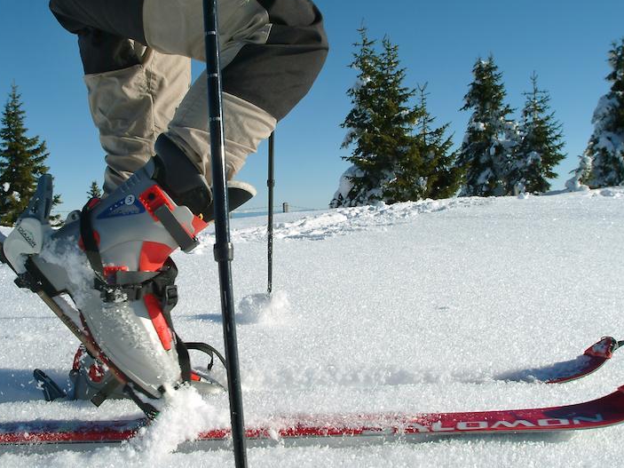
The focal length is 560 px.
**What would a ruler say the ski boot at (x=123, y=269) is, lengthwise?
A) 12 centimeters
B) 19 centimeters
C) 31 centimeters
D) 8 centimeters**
C

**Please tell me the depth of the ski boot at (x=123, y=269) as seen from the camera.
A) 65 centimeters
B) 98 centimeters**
A

